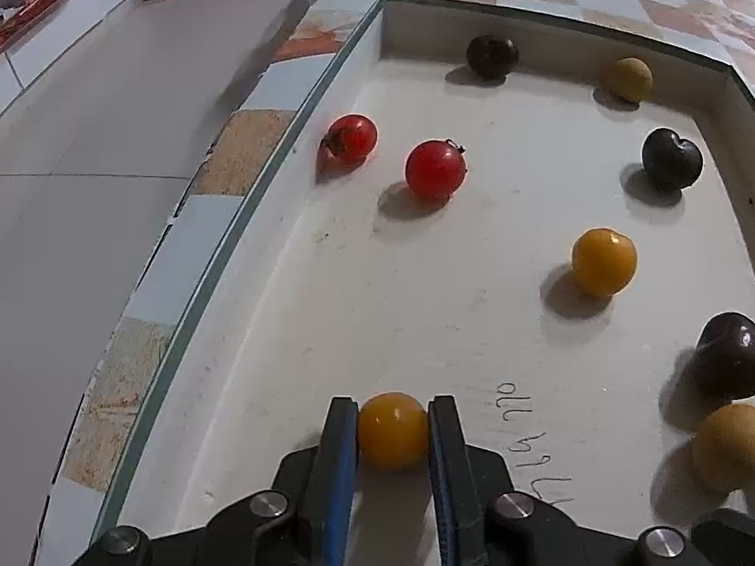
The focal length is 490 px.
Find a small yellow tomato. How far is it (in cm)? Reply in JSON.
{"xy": [393, 431], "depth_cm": 11.3}
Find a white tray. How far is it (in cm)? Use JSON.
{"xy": [357, 316], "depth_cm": 15.4}
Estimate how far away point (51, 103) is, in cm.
127.7
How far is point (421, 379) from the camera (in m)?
0.140
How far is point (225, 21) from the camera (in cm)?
152.7
